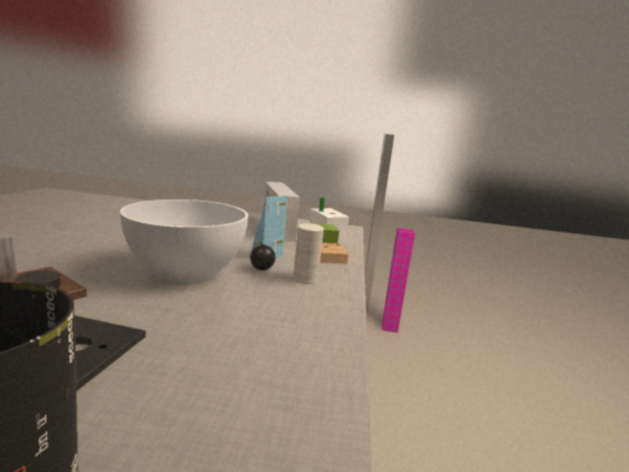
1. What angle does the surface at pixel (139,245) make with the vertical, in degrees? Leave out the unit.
16
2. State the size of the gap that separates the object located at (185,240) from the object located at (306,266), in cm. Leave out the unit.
7.7
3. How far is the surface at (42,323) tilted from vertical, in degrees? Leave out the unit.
2
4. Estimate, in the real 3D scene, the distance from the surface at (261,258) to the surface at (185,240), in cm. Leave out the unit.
15.0
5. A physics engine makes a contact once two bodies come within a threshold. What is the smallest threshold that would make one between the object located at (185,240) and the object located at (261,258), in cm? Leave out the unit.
2.7
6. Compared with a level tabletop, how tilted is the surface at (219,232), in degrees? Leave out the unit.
87
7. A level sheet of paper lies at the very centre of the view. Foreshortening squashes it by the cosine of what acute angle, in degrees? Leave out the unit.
75
